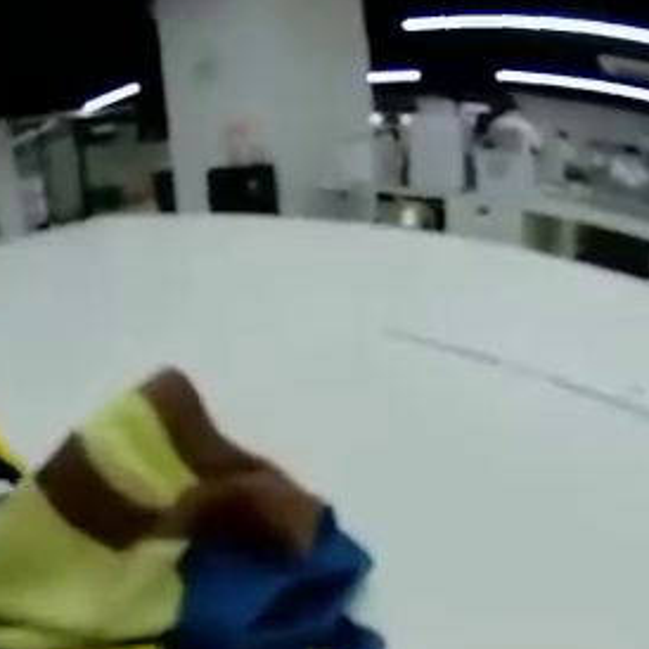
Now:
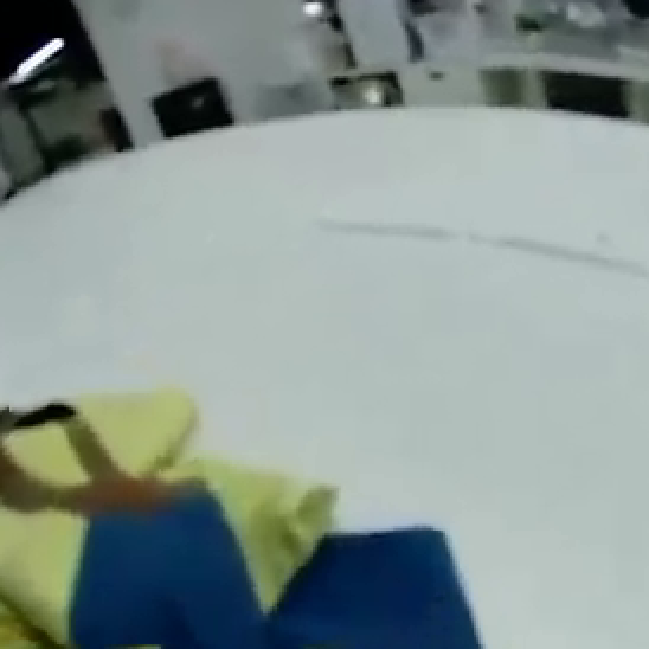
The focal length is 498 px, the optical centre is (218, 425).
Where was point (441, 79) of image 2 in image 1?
[486, 214]
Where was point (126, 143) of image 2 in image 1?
[171, 206]
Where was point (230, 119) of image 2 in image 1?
[276, 209]
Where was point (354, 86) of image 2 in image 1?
[397, 204]
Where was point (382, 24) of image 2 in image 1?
[441, 149]
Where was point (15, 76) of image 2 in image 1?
[83, 110]
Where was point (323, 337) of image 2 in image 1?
[381, 427]
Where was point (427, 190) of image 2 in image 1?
[476, 316]
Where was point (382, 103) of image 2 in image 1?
[420, 226]
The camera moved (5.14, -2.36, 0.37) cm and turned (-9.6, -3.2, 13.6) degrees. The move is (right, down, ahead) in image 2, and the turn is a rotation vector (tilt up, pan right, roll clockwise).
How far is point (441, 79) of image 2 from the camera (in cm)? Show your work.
Match in image 1: (486, 214)
Lens distortion: too large to triangulate
Estimated depth ≈ 162.3 cm
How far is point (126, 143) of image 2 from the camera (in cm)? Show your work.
Match in image 1: (171, 206)
Lens distortion: too large to triangulate
Estimated depth ≈ 308.0 cm
